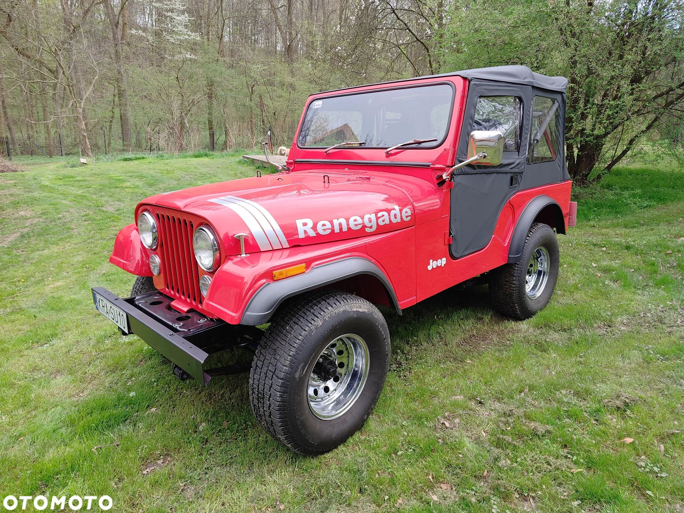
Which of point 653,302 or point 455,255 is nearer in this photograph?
point 455,255

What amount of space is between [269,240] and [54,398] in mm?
2102

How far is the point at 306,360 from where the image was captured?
2203 mm

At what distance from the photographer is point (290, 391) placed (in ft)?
7.12

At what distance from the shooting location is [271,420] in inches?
86.9

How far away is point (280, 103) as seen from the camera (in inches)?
835

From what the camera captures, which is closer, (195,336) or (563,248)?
(195,336)

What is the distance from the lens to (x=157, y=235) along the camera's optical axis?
2.73 metres

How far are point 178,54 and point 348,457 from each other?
69.1ft

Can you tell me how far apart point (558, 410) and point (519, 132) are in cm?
223

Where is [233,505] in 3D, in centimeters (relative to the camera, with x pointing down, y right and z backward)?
(125, -55, -220)

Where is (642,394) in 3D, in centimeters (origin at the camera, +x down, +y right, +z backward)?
(90, 196, -287)

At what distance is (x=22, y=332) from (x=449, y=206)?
4058 mm

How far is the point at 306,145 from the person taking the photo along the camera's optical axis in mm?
3936

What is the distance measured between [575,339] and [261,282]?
2.85m

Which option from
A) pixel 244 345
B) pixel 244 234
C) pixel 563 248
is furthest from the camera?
pixel 563 248

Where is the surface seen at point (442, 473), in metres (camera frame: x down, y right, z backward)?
(1.15, 0.53, -2.33)

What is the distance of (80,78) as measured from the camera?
15.7m

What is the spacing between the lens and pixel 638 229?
7.00 m

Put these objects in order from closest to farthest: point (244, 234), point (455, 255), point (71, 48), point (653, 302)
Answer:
1. point (244, 234)
2. point (455, 255)
3. point (653, 302)
4. point (71, 48)

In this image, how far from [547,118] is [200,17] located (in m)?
22.5

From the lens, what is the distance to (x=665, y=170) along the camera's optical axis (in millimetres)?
11383

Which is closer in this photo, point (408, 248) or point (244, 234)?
point (244, 234)
